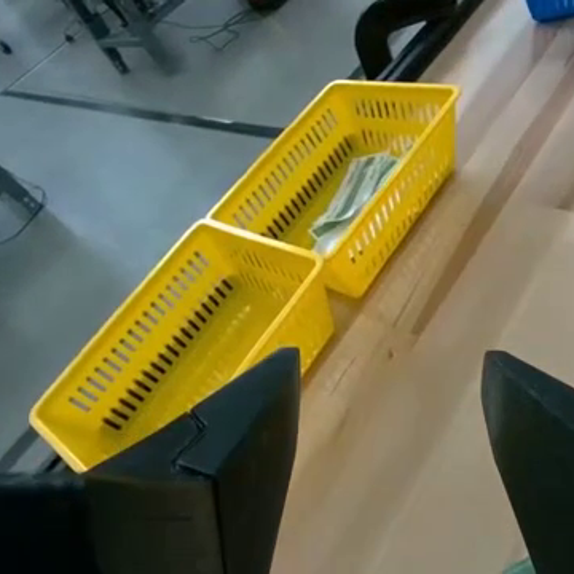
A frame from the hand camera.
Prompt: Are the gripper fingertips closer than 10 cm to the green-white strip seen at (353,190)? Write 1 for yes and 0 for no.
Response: 0

